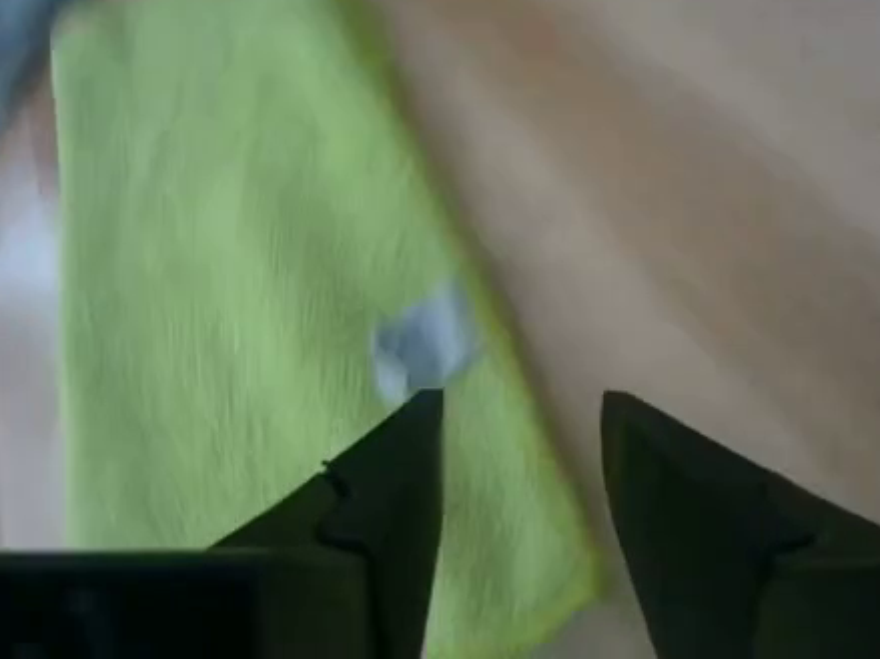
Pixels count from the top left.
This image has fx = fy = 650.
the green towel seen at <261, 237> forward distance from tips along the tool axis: 10.7 cm
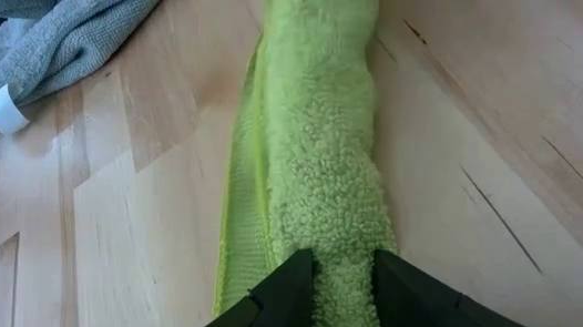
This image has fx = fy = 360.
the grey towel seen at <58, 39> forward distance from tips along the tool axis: 10.9 cm
